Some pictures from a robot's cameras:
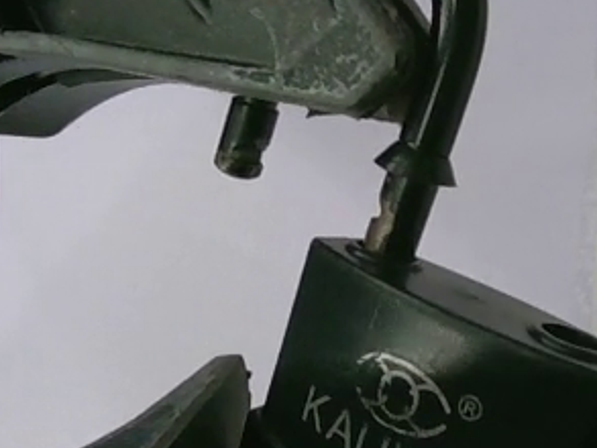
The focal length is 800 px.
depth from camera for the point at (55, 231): 71 centimeters.
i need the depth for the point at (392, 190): 12 centimeters.
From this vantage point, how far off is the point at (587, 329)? 69 centimeters.
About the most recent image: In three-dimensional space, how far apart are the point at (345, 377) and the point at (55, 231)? 63 centimeters.
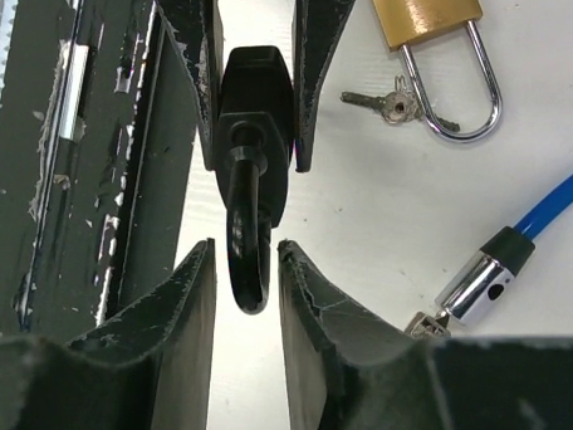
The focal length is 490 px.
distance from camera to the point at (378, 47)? 31 centimeters.
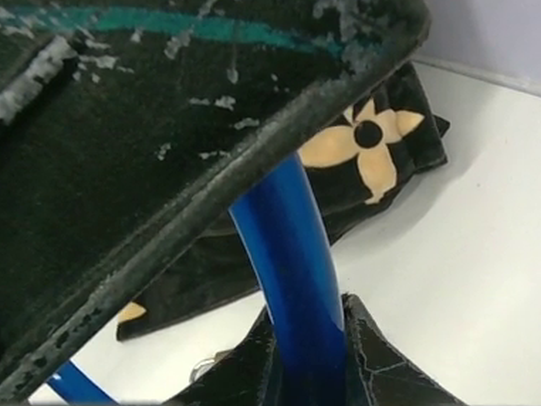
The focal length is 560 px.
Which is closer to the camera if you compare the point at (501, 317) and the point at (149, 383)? The point at (501, 317).
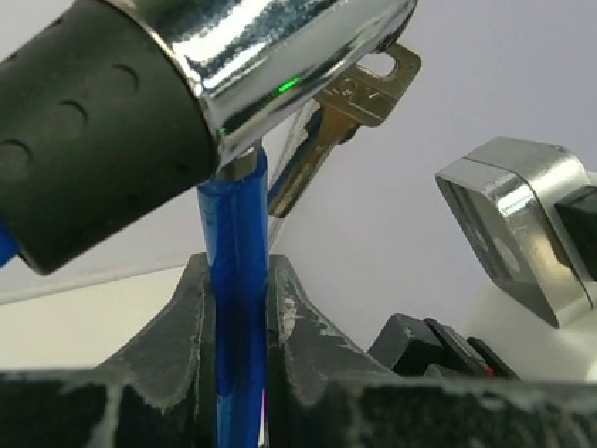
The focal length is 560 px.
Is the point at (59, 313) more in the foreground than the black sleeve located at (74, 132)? No.
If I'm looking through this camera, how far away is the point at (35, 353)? 61 centimeters.
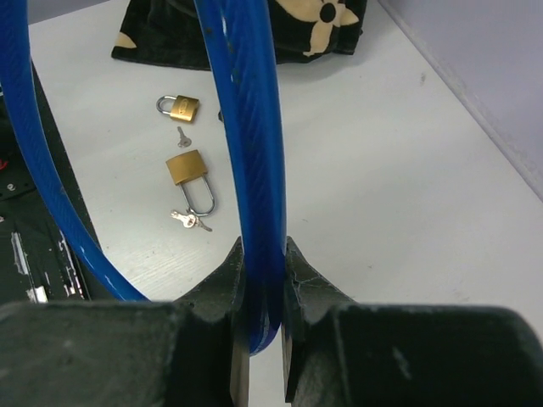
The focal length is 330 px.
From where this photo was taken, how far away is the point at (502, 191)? 58 centimeters.
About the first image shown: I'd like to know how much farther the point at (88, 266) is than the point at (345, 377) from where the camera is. 59 centimeters.
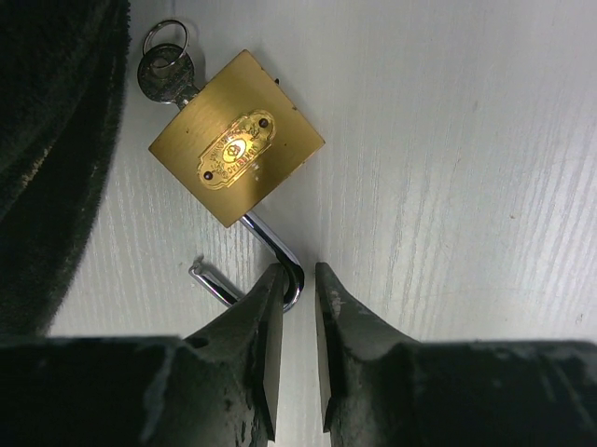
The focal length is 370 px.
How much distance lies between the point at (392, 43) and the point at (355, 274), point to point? 9 centimeters.
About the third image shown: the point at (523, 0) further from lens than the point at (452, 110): No.
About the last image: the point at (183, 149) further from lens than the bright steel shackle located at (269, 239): No.
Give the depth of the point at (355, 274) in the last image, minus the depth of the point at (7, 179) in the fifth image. -38 centimeters.
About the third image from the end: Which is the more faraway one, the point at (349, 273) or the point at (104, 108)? The point at (349, 273).
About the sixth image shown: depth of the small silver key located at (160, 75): 12 centimeters.
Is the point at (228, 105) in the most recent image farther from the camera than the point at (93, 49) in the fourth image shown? Yes.
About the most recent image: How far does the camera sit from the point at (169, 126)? 12 centimeters.
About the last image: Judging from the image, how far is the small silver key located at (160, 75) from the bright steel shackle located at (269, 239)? 7 centimeters.
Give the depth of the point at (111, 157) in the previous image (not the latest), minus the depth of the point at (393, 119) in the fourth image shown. -14 centimeters.
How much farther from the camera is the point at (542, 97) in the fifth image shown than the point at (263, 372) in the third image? 42 centimeters.
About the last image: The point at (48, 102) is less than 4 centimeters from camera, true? No.
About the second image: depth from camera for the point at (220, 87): 17 centimeters.
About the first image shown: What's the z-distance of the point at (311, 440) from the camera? 12 centimeters.
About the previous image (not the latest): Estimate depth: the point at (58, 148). 57 centimeters.
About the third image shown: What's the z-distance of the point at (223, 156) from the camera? 6 centimeters.
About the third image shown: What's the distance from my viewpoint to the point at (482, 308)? 52 centimeters.
